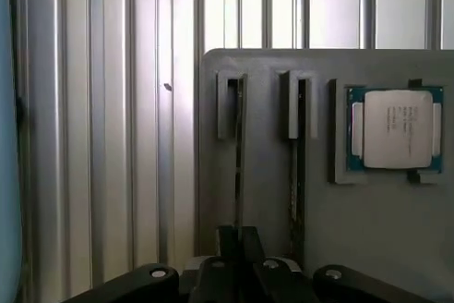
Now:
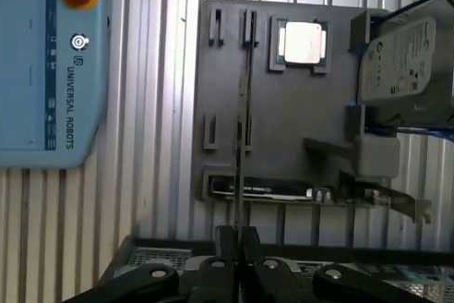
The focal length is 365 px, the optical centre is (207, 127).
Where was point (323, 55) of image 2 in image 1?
[437, 151]
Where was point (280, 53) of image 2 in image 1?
[355, 151]
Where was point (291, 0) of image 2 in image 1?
[364, 40]
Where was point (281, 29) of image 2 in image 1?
[355, 105]
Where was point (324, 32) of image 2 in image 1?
[437, 106]
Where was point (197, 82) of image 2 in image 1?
[199, 204]
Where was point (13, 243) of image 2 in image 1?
out of view
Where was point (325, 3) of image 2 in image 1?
[428, 42]
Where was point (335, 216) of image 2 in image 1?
out of view
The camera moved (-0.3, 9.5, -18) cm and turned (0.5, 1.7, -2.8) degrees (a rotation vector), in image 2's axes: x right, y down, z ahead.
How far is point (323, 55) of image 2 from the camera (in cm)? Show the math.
In image 1: (437, 151)
Lens distortion: small
Corrected for the turn = (437, 151) rotated by (-0.5, -1.7, 2.8) degrees = (421, 164)
Disparity in y = 164 - 55 = 109 px
Pixels from centre = 164 - 127 = 37 px
Depth = (focal length * move down - pixels from centre * move ahead) / disparity = (365 * 9.5 - 37 * (-18)) / 109 = (3467.5 - (-666)) / 109 = 4133.5 / 109 = 37.9 cm
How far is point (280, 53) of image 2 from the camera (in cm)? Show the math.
In image 1: (355, 151)
Lens distortion: small
Corrected for the turn = (355, 151) rotated by (-0.5, -1.7, 2.8) degrees = (341, 161)
Disparity in y = 161 - 53 = 108 px
Pixels from centre = 161 - 127 = 34 px
Depth = (focal length * move down - pixels from centre * move ahead) / disparity = (365 * 9.5 - 34 * (-18)) / 108 = (3467.5 - (-612)) / 108 = 4079.5 / 108 = 37.8 cm
